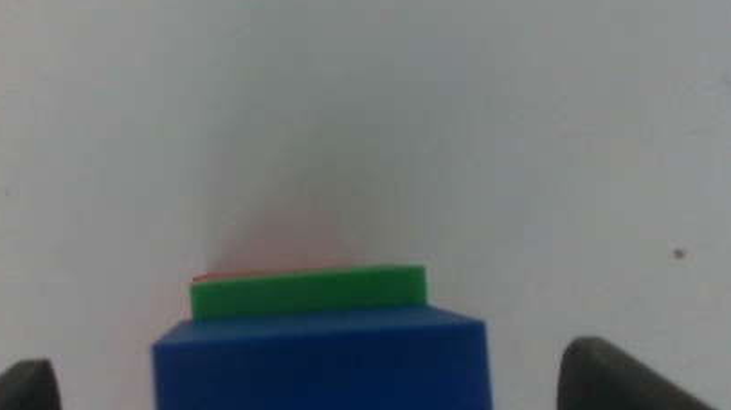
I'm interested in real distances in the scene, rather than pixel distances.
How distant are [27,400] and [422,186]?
181mm

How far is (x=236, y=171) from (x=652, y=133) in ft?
0.449

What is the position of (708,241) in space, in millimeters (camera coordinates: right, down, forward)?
(111, 12, 276)

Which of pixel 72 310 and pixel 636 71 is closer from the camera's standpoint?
pixel 72 310

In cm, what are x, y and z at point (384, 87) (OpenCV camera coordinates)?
(0.6, -3.9, 26.9)

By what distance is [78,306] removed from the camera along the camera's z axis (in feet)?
0.832

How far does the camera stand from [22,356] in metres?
0.251

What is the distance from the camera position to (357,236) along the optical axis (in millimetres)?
265

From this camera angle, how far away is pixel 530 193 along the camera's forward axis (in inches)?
10.67

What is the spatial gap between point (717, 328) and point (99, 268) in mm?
200

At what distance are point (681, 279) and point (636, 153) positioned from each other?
0.043 meters

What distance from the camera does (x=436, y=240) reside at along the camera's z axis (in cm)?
26.7

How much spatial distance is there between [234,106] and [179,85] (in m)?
0.019

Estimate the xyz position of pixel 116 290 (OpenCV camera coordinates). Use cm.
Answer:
(-8.0, 2.7, 25.5)

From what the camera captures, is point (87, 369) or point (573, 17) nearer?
point (87, 369)

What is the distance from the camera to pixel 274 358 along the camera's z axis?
164 mm

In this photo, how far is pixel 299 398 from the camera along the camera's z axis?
16.4cm

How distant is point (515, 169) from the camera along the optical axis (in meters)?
0.271

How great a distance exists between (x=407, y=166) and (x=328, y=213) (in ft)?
0.099

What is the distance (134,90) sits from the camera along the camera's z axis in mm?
260
